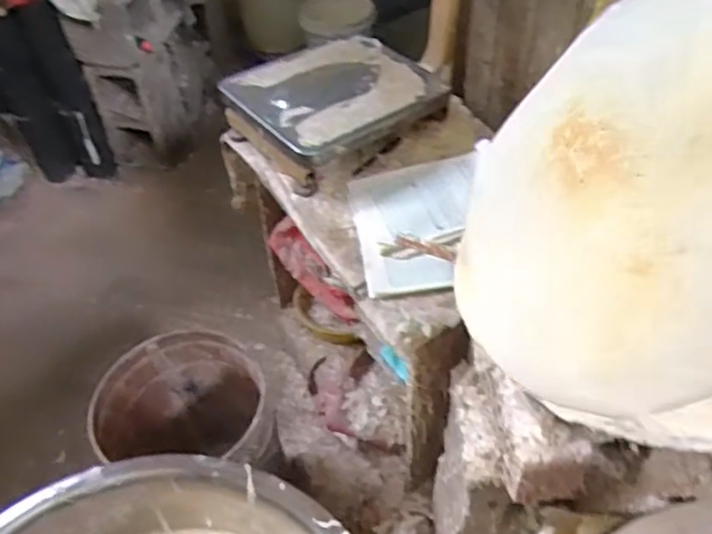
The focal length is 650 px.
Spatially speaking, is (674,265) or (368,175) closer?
(674,265)

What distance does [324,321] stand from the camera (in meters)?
1.444

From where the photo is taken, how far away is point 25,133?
73.81 inches

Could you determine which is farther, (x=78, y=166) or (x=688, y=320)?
(x=78, y=166)

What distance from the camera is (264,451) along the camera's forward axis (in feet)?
3.803

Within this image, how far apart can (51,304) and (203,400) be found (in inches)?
28.69

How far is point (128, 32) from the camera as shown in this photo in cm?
172.6

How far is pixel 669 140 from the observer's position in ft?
1.702

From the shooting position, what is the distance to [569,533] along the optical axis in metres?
0.870

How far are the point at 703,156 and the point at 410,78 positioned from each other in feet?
2.413

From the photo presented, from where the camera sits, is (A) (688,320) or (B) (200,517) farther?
(B) (200,517)

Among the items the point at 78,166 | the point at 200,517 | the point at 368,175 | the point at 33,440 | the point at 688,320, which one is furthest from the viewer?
the point at 78,166

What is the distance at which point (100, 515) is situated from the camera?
2.666 feet

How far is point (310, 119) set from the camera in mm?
1077

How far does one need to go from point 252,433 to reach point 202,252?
932 millimetres

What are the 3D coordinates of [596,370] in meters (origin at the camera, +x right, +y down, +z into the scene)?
(0.188, 0.081, 0.498)

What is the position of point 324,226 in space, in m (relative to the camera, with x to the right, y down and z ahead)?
(-0.050, -0.066, 1.048)

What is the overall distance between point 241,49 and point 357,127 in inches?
55.05

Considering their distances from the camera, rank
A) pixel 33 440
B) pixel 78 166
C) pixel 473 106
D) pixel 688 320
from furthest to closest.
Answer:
pixel 78 166, pixel 33 440, pixel 473 106, pixel 688 320

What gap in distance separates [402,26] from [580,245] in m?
2.028

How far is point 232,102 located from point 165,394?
0.572 meters

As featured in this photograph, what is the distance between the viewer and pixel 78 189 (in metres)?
1.961

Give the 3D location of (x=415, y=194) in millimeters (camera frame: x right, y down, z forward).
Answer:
(101, -121, 1081)
